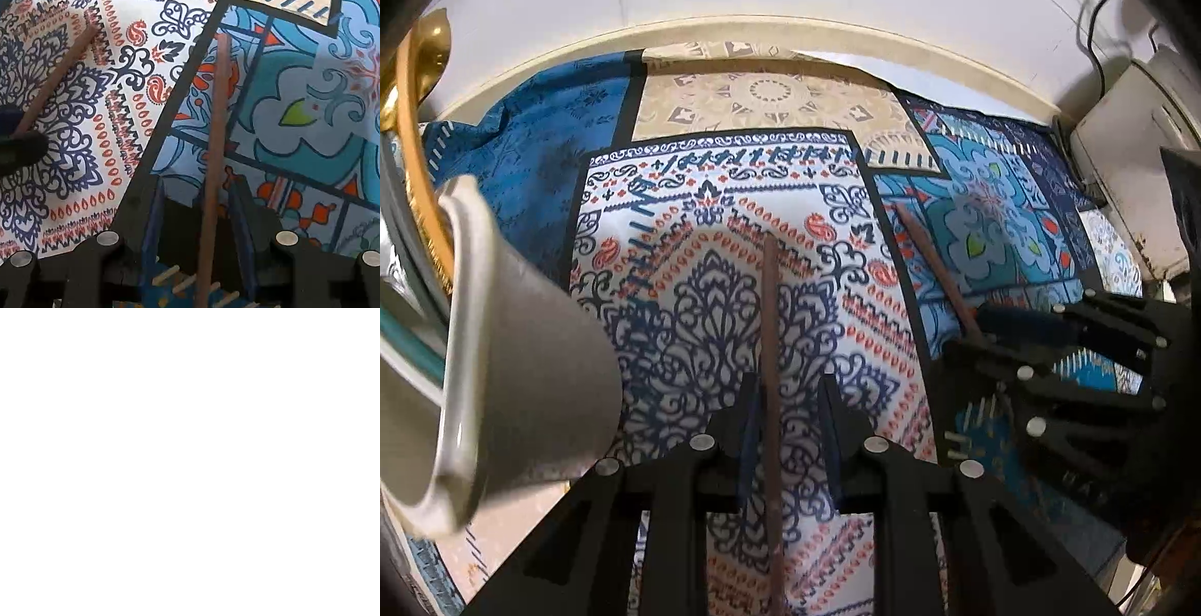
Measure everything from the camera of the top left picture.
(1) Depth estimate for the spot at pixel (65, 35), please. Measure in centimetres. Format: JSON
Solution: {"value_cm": 16.1}
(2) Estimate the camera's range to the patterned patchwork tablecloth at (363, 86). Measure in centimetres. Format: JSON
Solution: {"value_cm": 13.1}
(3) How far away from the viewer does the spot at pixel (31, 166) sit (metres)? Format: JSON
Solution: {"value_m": 0.146}
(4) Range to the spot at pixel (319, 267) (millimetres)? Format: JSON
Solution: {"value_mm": 67}
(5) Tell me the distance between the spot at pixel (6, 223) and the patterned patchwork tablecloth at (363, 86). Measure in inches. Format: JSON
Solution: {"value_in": 8.5}
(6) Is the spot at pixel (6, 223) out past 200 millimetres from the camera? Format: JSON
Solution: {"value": false}
